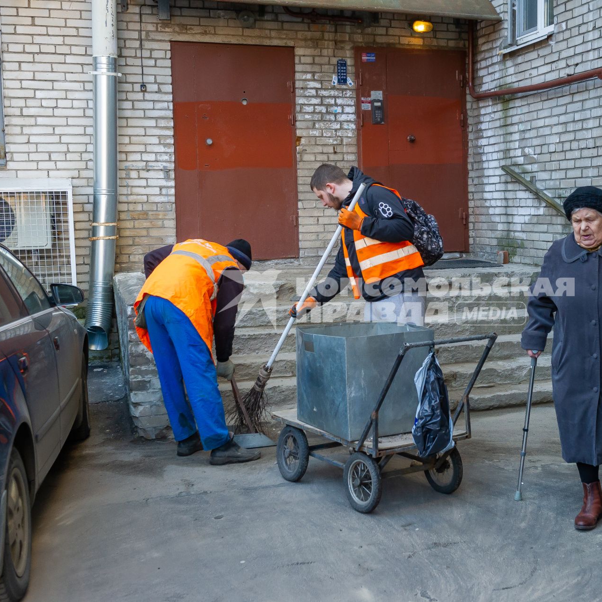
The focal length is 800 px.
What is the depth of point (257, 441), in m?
5.336
